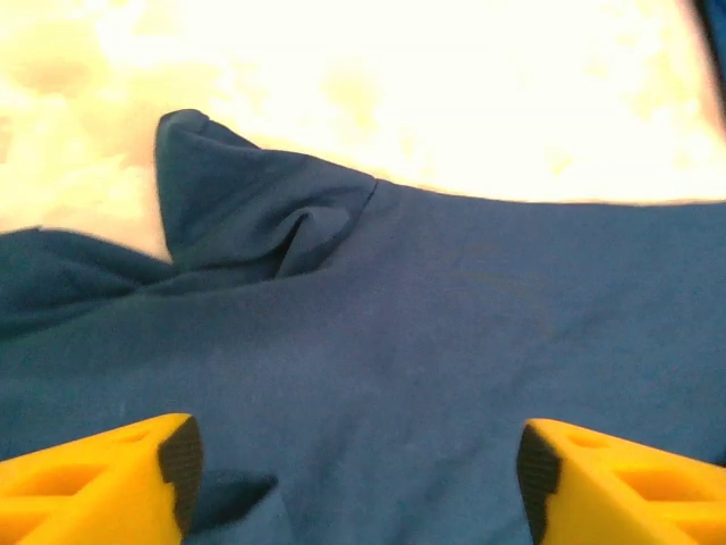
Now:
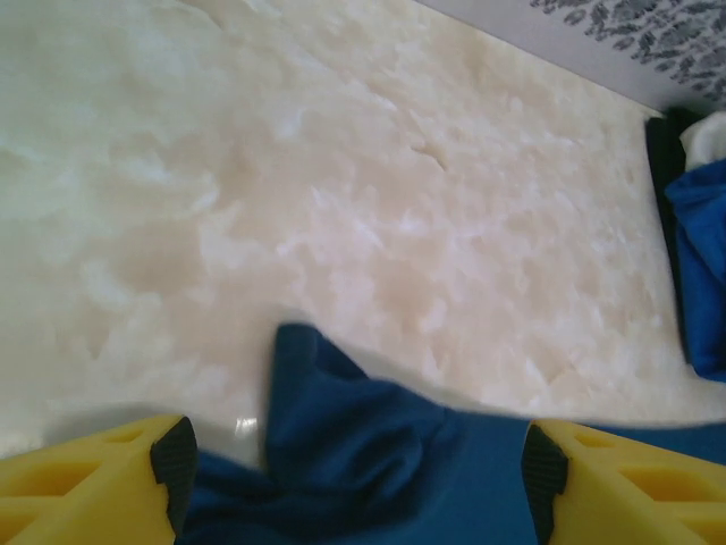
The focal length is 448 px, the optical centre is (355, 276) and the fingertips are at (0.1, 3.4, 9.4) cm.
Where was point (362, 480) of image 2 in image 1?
[270, 244]
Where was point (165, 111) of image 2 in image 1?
out of view
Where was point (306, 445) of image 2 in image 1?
[207, 220]
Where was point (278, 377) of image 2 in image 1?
[170, 163]
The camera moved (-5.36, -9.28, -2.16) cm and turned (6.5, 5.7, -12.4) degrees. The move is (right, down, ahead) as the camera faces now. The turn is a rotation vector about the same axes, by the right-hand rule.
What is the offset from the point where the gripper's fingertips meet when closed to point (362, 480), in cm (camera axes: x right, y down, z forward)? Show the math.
In image 1: (270, 244)
Lens distortion: small
Without the rotation = (270, 244) rotated by (-6.5, -5.7, 12.4) degrees = (227, 272)
Shift in y = 272 - 480 = -208 px
Pixels from centre = 272 - 276 = -4 px
Depth = (focal length · move down - pixels from centre · move ahead) / shift = (448 · (-9.28) - (-4) · (-2.16)) / (-208) = (-4157.44 - 8.64) / (-208) = -4166.08 / (-208) = 20.0 cm
Right of the camera = (x - centre x) · depth / focal length = (362 - 355) · 20.0 / 448 = 0.3 cm
Down from the camera = (y - centre y) · depth / focal length = (480 - 276) · 20.0 / 448 = 9.1 cm
Offset = (right, down, depth) - fingertips = (0.3, 9.1, 20.0) - (0.1, 3.4, 9.4) = (0.2, 5.7, 10.6) cm
Would the fingertips close on that exact spot? no
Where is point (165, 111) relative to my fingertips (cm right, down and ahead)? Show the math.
In image 1: out of view, so can't triangulate
Depth by eye ≈ 21.4 cm
Right of the camera = (x - centre x) · depth / focal length = (165 - 355) · 21.4 / 448 = -9.1 cm
Down from the camera = (y - centre y) · depth / focal length = (111 - 276) · 21.4 / 448 = -7.9 cm
Offset = (right, down, depth) - fingertips = (-9.1, -7.9, 21.4) - (0.1, 3.4, 9.4) = (-9.2, -11.3, 12.0) cm
Would the fingertips close on that exact spot? no
